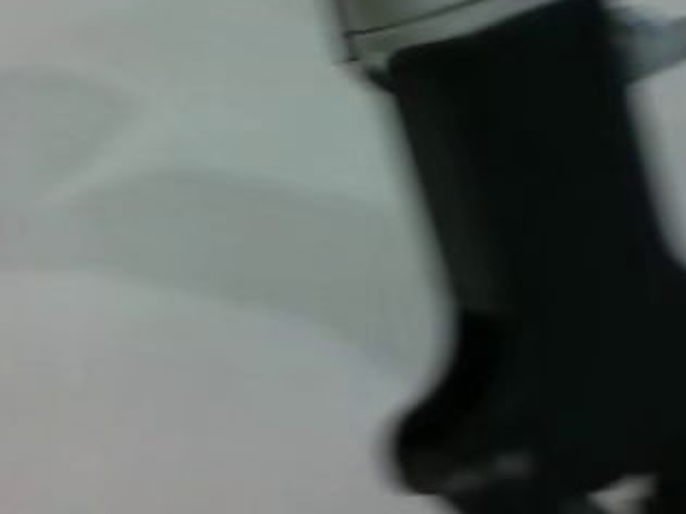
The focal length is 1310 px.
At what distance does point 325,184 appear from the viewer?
1.584 feet

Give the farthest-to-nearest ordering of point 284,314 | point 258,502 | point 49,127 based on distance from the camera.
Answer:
point 49,127
point 284,314
point 258,502

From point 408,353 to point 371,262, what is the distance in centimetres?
4.5

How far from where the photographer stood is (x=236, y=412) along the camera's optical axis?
401 millimetres

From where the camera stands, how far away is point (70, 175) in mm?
492

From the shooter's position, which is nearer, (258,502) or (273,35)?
(258,502)

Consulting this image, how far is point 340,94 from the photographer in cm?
52.6

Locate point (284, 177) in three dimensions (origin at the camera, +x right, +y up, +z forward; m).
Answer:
(-0.022, 0.029, 0.487)

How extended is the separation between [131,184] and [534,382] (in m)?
0.26

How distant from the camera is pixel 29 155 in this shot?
0.50m

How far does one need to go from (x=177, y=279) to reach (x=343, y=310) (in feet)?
0.19

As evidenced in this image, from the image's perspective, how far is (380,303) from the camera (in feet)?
1.43

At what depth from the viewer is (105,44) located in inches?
22.07

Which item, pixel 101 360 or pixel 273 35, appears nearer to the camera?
pixel 101 360

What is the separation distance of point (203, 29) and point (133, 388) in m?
0.21

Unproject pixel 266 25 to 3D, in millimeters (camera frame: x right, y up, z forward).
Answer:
(-33, 101, 569)

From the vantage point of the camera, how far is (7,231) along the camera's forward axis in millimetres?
468

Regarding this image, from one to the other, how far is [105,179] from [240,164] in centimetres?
5.0

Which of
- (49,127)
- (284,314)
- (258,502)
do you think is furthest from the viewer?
(49,127)

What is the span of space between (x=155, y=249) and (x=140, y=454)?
9.1cm

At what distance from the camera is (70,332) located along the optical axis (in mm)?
430

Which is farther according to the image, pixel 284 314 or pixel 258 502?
pixel 284 314

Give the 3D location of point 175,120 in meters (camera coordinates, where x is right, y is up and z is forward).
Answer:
(-0.066, 0.054, 0.517)
